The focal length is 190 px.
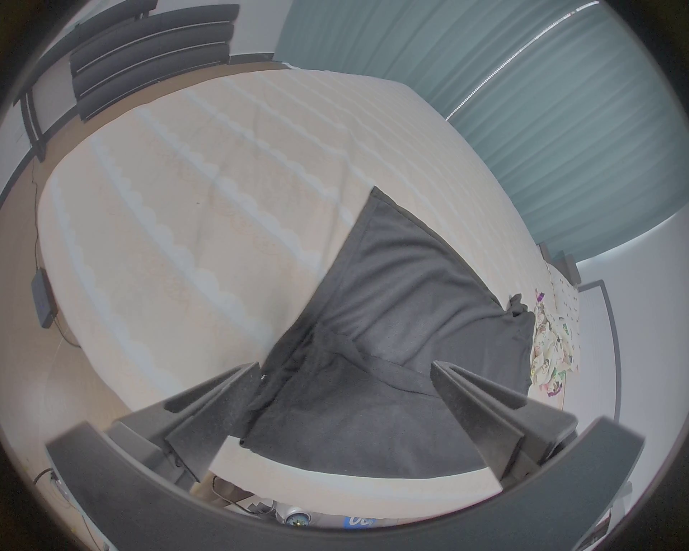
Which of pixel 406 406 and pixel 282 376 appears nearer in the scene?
pixel 282 376

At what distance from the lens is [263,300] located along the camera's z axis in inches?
5.57

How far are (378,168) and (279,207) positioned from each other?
7.25 inches

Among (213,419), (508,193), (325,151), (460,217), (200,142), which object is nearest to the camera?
(213,419)

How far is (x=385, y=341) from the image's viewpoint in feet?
0.577

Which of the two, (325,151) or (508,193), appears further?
(508,193)

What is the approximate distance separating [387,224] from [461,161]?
1.944 feet

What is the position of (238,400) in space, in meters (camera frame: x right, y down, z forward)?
(-0.049, 0.058, 0.069)

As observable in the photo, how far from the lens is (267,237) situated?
158 mm

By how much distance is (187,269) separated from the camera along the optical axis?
0.393ft

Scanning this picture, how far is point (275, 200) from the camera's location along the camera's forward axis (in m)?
0.173

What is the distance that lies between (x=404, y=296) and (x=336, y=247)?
9.4 cm

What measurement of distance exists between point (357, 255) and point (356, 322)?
0.070 metres

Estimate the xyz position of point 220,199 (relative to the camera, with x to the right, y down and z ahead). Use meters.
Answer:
(-0.115, -0.070, 0.147)

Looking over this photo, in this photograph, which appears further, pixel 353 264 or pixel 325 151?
pixel 325 151

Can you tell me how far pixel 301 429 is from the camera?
0.114 m

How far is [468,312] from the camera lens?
10.04 inches

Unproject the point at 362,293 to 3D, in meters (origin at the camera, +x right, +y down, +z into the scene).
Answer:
(0.018, 0.018, 0.182)

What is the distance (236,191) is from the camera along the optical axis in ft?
0.515

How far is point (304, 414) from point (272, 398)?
0.028m

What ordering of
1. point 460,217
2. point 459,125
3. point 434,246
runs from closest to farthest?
point 434,246 → point 460,217 → point 459,125

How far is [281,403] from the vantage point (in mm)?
114

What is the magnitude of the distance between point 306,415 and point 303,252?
13.8 centimetres
